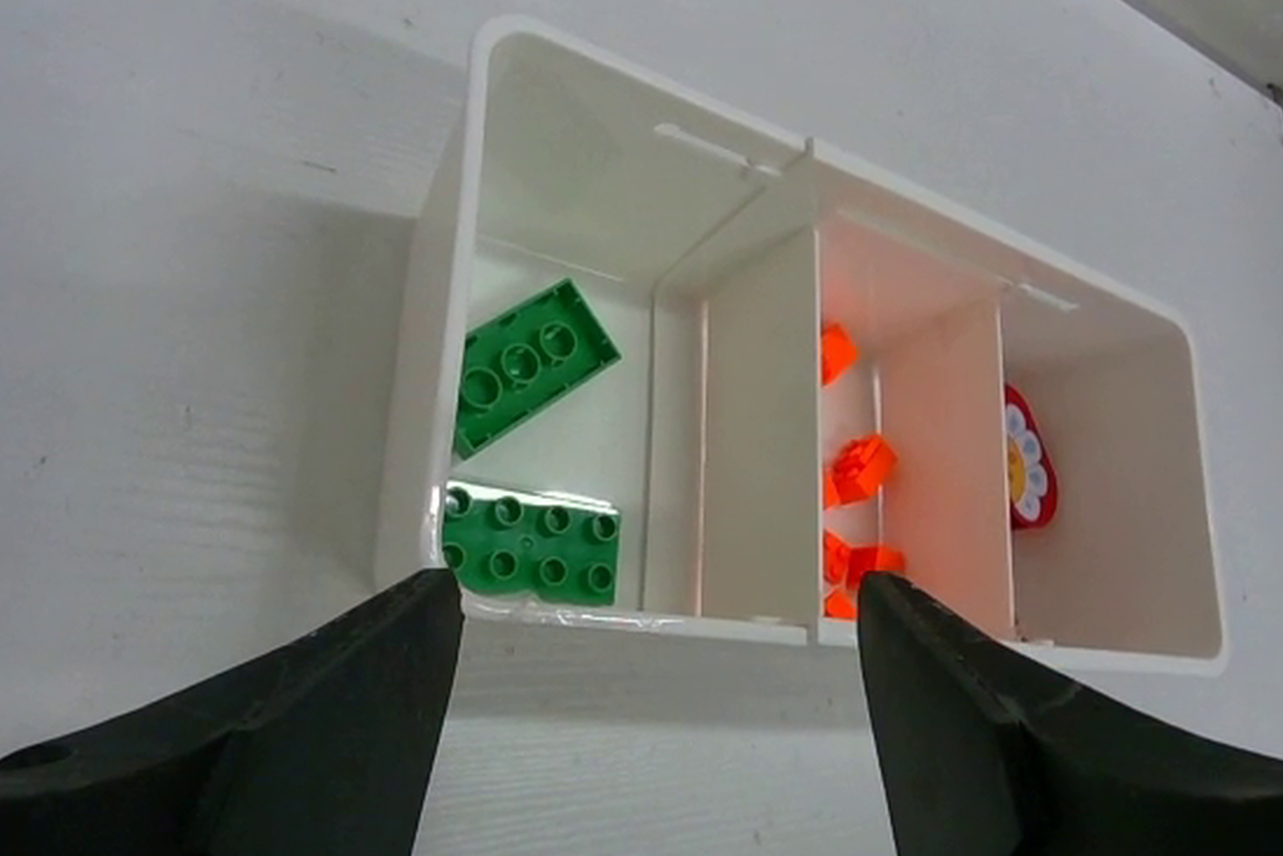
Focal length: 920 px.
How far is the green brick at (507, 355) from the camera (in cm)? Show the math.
Physical size ≈ 3.1 cm
Endpoints: (487, 324), (542, 408)
Apparent size = √((542 − 487)² + (408 − 324)²) = 100 px
Depth = focal length × physical size ÷ apparent size = 920 × 3.1 ÷ 100 = 28.5 cm
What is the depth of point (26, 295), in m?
0.23
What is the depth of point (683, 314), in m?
0.34
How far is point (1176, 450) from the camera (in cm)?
35.4
